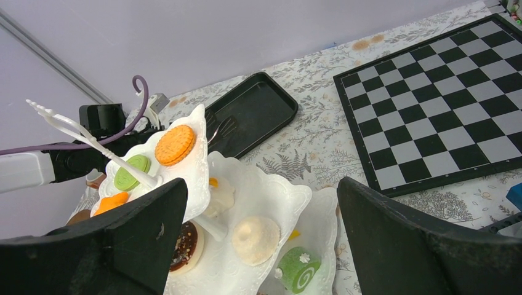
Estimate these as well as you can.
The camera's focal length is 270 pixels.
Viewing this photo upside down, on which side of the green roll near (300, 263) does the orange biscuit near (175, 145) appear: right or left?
right

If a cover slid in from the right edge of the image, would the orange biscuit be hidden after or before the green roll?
after

